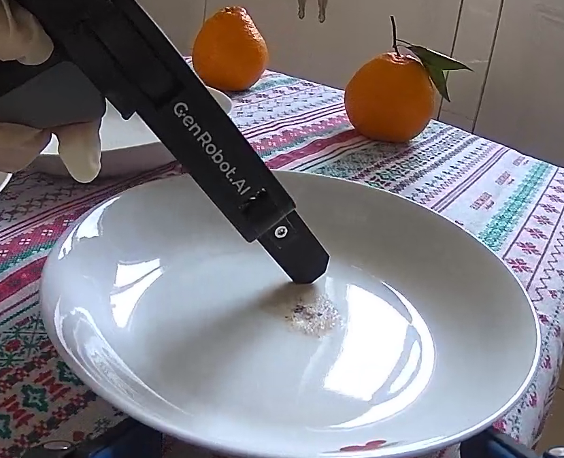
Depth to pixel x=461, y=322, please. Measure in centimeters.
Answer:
Approx. 17.1 centimeters.
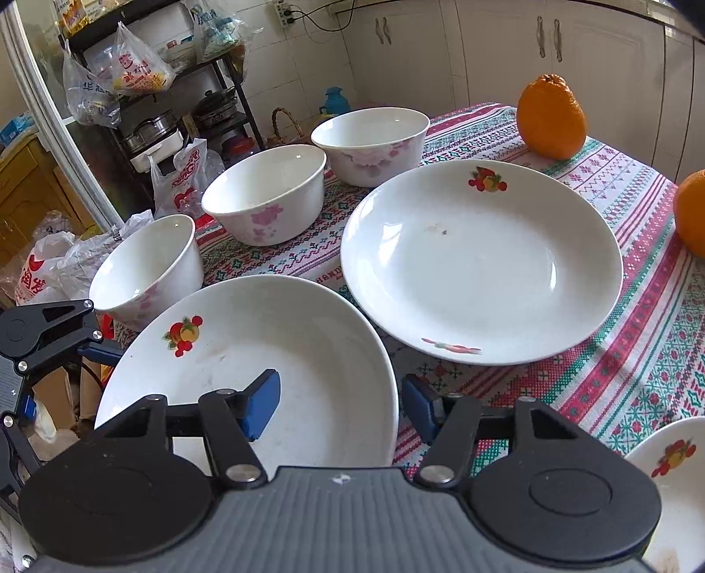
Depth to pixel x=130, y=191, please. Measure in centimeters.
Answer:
Approx. 118.0 centimeters.
